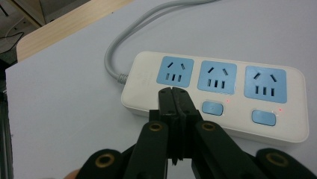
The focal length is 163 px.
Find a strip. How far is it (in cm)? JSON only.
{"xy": [224, 108], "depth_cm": 14.6}
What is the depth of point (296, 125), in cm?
13.0
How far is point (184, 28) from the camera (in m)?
0.232
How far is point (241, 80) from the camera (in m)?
0.153
